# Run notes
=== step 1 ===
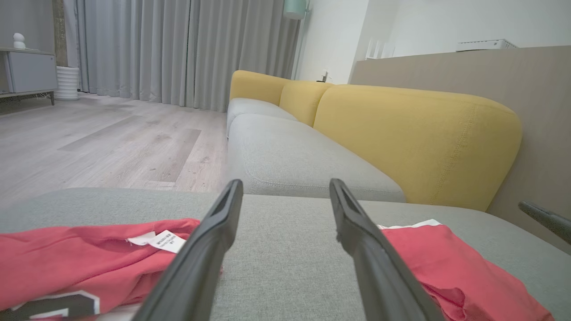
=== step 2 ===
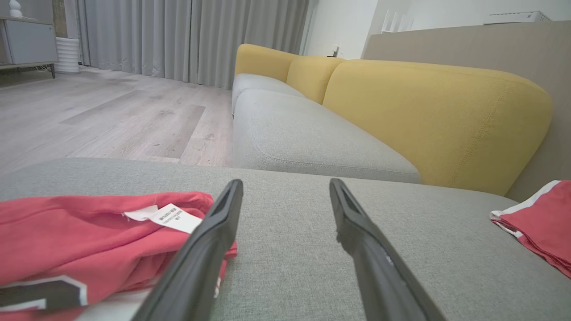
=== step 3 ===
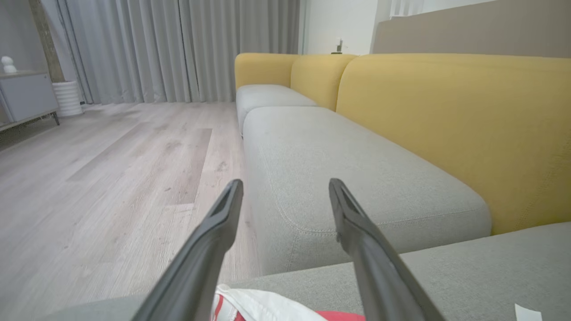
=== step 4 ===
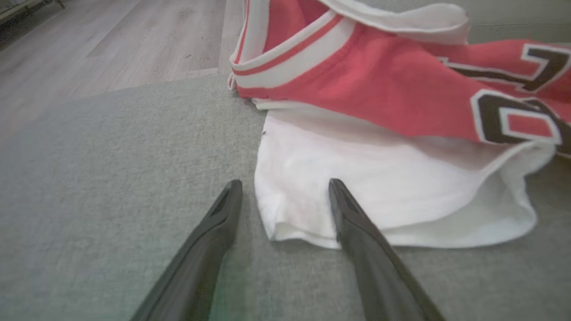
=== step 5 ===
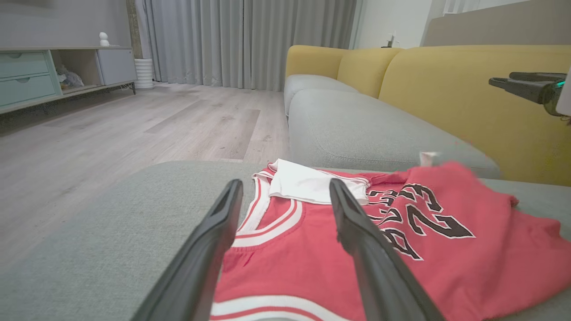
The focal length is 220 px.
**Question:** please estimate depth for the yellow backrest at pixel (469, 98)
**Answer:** roughly 783 millimeters

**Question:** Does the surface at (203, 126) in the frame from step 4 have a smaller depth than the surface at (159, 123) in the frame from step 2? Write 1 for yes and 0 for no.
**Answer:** 1

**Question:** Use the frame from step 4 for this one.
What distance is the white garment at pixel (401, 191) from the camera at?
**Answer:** roughly 99 millimeters

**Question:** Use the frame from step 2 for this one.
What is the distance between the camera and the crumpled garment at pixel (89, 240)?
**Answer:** roughly 131 millimeters

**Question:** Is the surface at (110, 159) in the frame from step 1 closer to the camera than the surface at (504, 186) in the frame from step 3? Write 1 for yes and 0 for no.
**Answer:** 0

